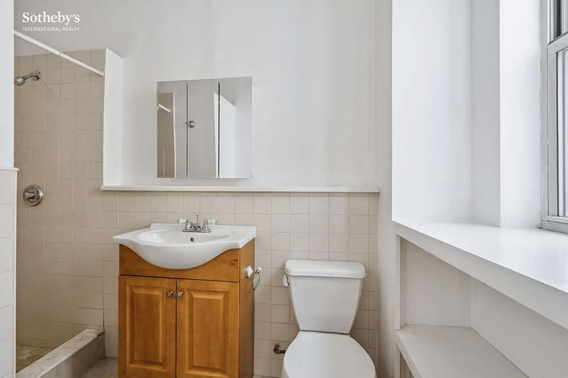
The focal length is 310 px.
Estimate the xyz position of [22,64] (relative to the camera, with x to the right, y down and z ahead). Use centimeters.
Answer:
(-172, -82, 204)

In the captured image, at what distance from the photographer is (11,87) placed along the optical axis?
1.33 m

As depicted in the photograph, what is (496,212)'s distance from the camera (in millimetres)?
1116

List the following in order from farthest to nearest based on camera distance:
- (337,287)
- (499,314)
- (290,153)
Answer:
(290,153) > (337,287) > (499,314)

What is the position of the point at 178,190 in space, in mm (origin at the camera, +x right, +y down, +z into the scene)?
(-649, 7, 1906)

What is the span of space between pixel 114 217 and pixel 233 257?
0.96 meters

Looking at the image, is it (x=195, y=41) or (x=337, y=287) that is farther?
(x=195, y=41)

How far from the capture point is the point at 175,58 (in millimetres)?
1995

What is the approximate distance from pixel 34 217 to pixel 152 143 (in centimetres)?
93

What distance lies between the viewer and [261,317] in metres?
1.84

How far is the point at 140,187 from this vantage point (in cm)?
193

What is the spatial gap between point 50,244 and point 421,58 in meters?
2.42

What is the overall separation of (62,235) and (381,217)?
201 centimetres

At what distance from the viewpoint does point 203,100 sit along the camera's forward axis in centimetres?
191

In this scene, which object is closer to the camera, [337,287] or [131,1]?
[337,287]

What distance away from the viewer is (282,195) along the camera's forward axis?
1.83m

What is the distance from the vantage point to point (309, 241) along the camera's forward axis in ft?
5.94

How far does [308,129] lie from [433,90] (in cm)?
72

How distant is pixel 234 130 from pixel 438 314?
1422 mm

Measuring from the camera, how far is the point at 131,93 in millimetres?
2035

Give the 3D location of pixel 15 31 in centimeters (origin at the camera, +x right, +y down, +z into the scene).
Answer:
(-123, -72, 142)

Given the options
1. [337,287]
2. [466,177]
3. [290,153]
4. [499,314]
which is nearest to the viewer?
[499,314]

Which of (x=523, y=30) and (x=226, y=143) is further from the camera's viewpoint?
(x=226, y=143)
